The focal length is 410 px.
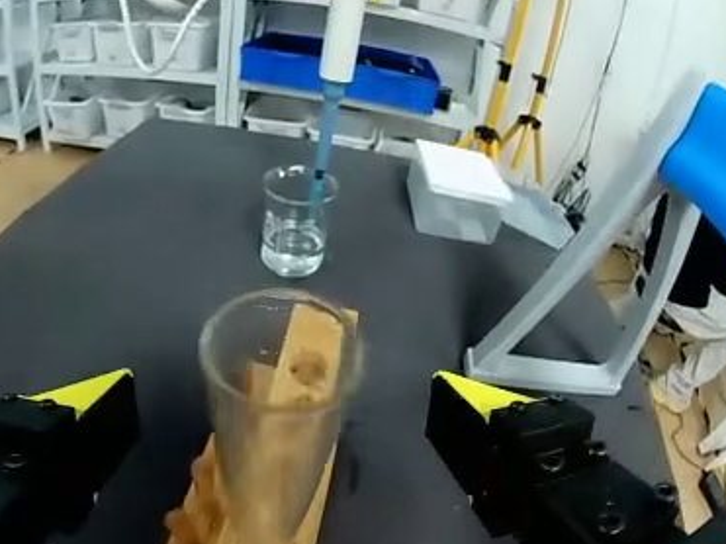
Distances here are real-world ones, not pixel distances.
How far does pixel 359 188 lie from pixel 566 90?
2122 millimetres

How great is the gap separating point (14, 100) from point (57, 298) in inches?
94.27

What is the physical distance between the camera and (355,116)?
6.352 feet

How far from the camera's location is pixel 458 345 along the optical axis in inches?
13.67

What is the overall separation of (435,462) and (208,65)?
1.919 m

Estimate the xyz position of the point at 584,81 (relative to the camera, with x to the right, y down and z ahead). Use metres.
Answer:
(1.338, -1.035, 1.966)

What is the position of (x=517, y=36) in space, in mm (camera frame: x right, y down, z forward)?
(647, -882, 1345)

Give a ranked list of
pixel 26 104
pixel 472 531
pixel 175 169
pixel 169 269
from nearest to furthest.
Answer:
1. pixel 472 531
2. pixel 169 269
3. pixel 175 169
4. pixel 26 104

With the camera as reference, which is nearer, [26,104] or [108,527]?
[108,527]

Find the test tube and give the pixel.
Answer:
(274,451)

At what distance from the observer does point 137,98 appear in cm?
183.3

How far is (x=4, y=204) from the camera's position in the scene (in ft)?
4.593

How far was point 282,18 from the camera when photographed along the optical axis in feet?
6.213

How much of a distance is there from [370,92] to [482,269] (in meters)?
1.334

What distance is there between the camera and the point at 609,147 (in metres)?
2.200

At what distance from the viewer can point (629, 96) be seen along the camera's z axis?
1992mm

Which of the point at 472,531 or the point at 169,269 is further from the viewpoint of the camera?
the point at 169,269

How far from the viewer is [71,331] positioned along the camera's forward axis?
0.852ft
